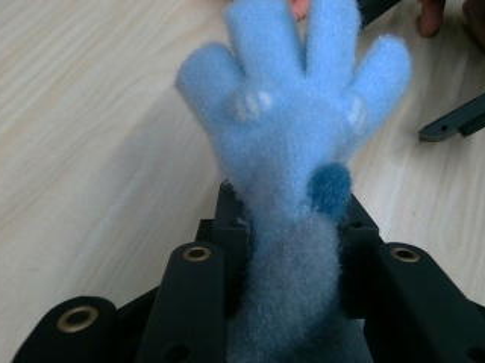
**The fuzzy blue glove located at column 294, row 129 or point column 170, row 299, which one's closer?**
point column 170, row 299

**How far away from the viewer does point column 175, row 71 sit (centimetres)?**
18.1

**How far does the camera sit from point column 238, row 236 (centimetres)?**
7.9

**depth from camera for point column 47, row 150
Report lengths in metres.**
0.153

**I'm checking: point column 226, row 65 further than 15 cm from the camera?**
no

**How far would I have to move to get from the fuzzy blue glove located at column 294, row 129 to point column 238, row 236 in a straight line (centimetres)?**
3.0

